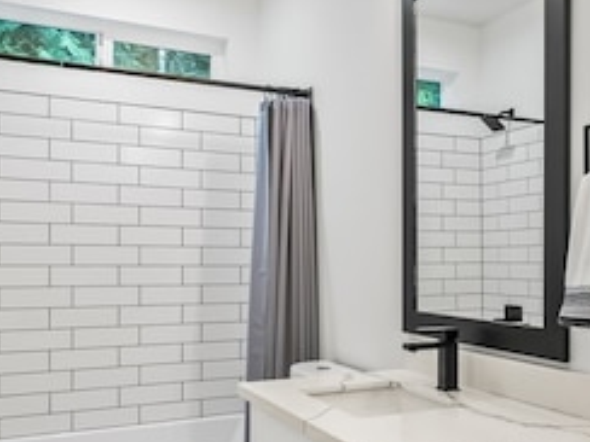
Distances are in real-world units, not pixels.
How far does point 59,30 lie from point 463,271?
2.63 metres

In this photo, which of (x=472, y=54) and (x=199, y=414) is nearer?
(x=472, y=54)

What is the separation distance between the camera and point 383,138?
2.56m

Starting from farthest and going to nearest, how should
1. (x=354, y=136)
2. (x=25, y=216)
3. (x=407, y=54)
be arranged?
(x=25, y=216), (x=354, y=136), (x=407, y=54)

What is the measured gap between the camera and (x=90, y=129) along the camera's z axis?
3.61 metres

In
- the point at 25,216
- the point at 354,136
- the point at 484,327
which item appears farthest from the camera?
the point at 25,216

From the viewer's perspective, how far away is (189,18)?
3.88m

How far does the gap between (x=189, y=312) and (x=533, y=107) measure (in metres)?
2.34

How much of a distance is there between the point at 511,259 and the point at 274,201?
4.83 feet

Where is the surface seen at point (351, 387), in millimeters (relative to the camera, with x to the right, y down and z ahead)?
(173, 478, 2042)

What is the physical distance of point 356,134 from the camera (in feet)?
9.12

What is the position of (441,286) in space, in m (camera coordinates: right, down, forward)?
(0.46, 0.20, 2.15)

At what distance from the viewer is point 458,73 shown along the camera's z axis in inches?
82.4

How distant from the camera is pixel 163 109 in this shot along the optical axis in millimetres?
3703

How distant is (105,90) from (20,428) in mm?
1580

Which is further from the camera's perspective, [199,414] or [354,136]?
[199,414]

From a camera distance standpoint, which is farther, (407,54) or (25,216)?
(25,216)

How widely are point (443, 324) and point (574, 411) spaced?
630 mm

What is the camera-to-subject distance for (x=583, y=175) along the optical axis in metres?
1.57

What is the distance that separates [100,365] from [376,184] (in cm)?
170

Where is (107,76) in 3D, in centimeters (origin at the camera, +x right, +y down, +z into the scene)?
(-84, -67, 367)

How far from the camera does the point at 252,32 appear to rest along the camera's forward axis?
3.98m

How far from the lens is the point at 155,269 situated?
3658 millimetres
